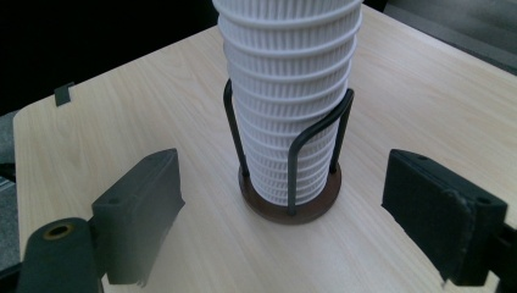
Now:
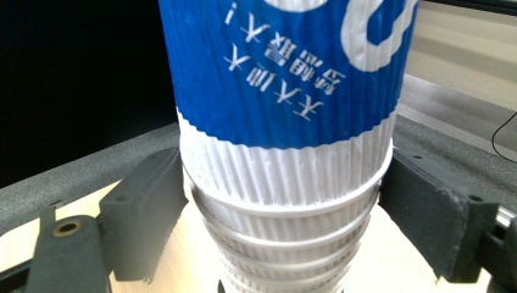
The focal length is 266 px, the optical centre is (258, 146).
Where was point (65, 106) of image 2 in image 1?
[71, 21]
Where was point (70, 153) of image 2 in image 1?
[83, 73]
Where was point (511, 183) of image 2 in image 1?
out of view
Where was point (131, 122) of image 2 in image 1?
[140, 42]
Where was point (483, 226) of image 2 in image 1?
on the gripper
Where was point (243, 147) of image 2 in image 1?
out of view
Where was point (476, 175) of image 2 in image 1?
hidden
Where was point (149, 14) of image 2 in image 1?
out of view
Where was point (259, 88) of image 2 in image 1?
out of view
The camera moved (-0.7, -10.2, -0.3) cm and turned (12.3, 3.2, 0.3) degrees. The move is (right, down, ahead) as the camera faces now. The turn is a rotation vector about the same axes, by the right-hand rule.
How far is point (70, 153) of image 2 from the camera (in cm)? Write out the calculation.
Match in image 1: (83, 73)
Lens distortion: small
Corrected for the turn = (83, 73) rotated by (-12.3, -3.2, -0.3) degrees = (67, 131)
Shift in y = 131 − 153 = -22 px
Pixels from centre = 131 − 146 = -15 px
Depth = (focal length × move down − pixels from centre × move ahead) ÷ shift = (266 × (-10.2) − (-15) × (-0.3)) ÷ (-22) = (-2713.2 − 4.5) ÷ (-22) = -2717.7 ÷ (-22) = 123.5 cm
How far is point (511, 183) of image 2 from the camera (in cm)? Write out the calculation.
Match in image 1: out of view, so can't triangulate
Depth by eye ≈ 117.6 cm
